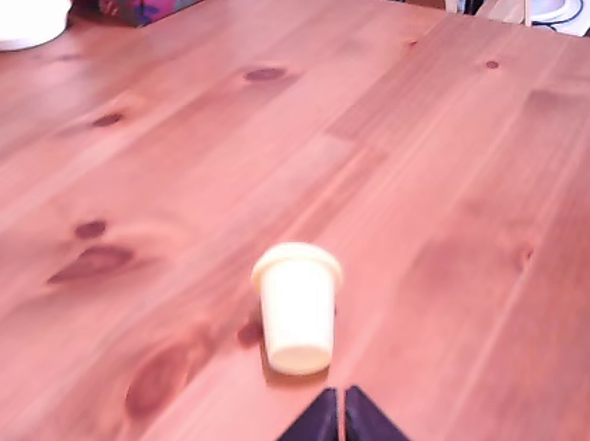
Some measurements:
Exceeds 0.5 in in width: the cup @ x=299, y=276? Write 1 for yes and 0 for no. 1
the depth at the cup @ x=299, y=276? 24.3 cm.
